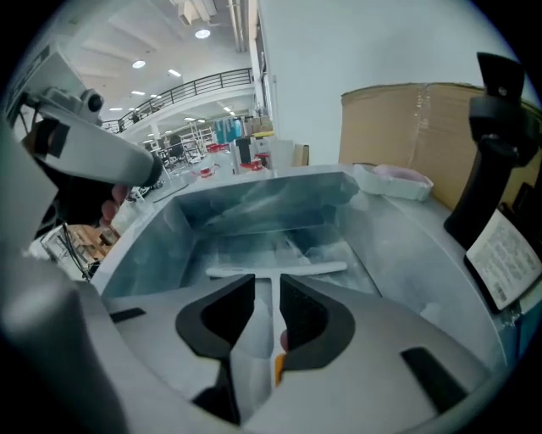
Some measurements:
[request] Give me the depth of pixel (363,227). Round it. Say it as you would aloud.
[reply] Seven inches
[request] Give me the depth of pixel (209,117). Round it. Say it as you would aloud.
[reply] One hundred seventy-nine inches
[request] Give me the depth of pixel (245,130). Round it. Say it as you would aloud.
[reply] Fifty-four inches
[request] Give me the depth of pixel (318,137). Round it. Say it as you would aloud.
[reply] Twenty-three inches
